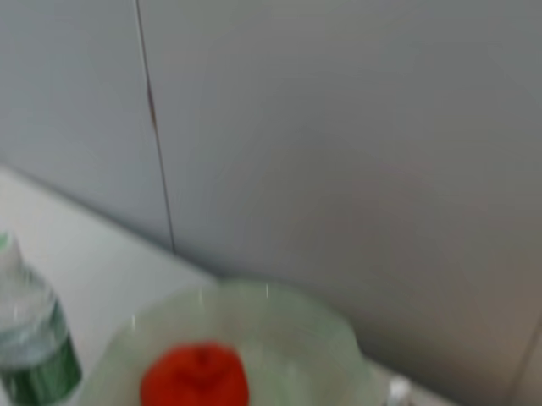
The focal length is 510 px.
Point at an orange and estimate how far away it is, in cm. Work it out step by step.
Pixel: (196, 375)
Endpoints: (145, 373), (245, 373)
Size in pixels = 245 - 145 = 100 px
Actual size ≈ 8.2 cm
Depth = focal length × actual size / size in pixels = 510 × 8.2 / 100 = 41.8 cm
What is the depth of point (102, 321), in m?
0.545
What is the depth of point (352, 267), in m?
0.452
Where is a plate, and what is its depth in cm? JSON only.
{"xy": [330, 339], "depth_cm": 44.4}
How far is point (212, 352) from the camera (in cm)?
42.5
